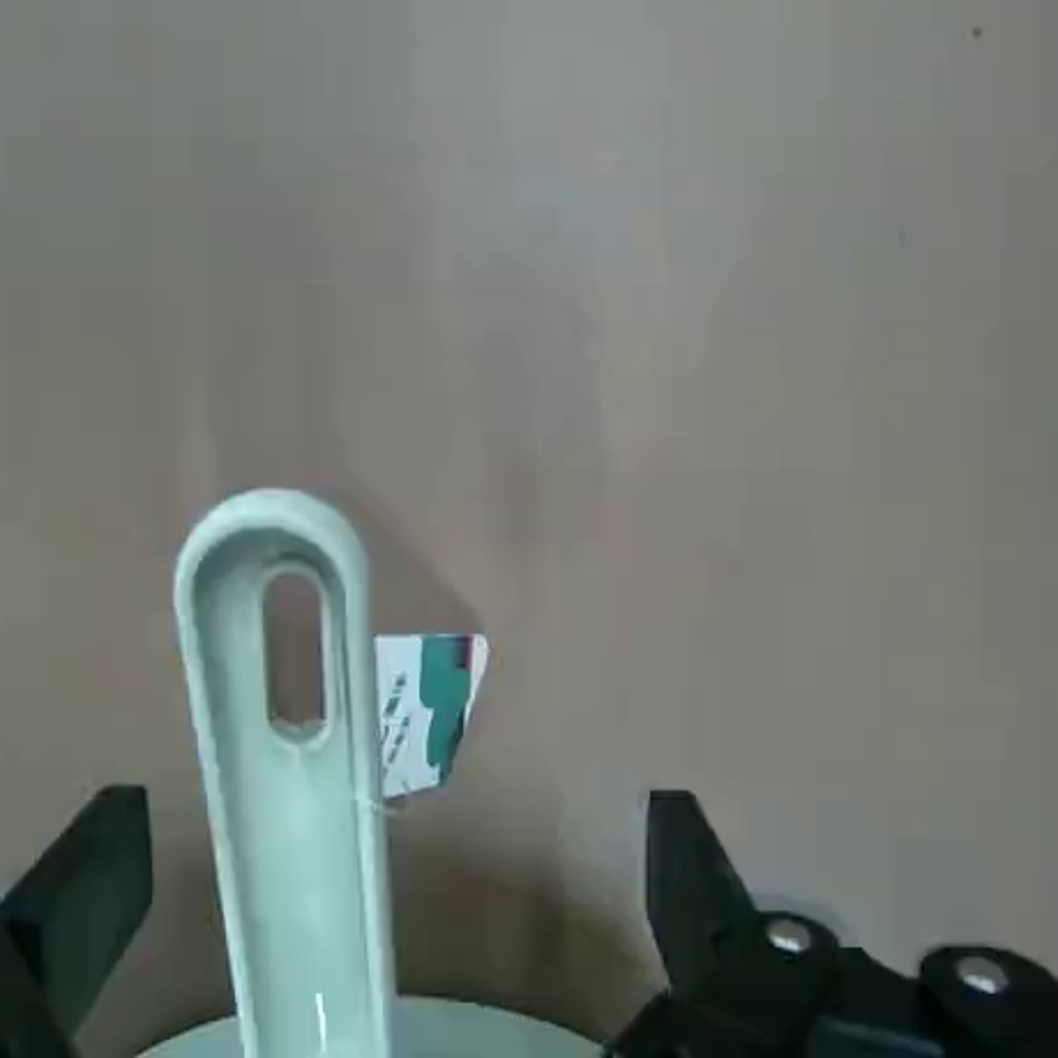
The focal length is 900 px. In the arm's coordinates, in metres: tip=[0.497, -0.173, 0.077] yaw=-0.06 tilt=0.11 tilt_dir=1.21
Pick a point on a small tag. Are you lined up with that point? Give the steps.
Small tag: pixel (429, 676)
Going straight down, the gripper lands at: (414, 711)
Error right in the picture ≈ 0.004 m
Error up in the picture ≈ 0.008 m
Picture right, in the arm's axes = (cos(yaw), sin(yaw)) = (cos(-0.06), sin(-0.06)) = (0.998, -0.060)
Picture up, in the arm's axes = (-sin(yaw), cos(yaw)) = (0.060, 0.998)
Move = error right × picture right + error up × picture up = 0.004 × (0.998, -0.060) + 0.008 × (0.060, 0.998) = (0.004, 0.008) m
Target = tip + move = (0.497, -0.173) + (0.004, 0.008) = (0.501, -0.165) m
Distance to move = √(0.004² + 0.008²) = 0.009 m
Lined up (within 0.02 m)? 0.009 < 0.02, so yes
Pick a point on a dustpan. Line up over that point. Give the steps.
Dustpan: pixel (291, 791)
Going straight down, the gripper lands at: (414, 711)
Error right in the picture ≈ -0.025 m
Error up in the picture ≈ -0.005 m
Picture right, in the arm's axes = (cos(yaw), sin(yaw)) = (cos(-0.06), sin(-0.06)) = (0.998, -0.060)
Picture up, in the arm's axes = (-sin(yaw), cos(yaw)) = (0.060, 0.998)
Move = error right × picture right + error up × picture up = -0.025 × (0.998, -0.060) + (-0.005) × (0.060, 0.998) = (-0.025, -0.003) m
Target = tip + move = (0.497, -0.173) + (-0.025, -0.003) = (0.472, -0.176) m
Distance to move = √((-0.025)² + (-0.003)²) = 0.025 m
Already lined up (within 0.02 m)? 0.025 ≥ 0.02, so no
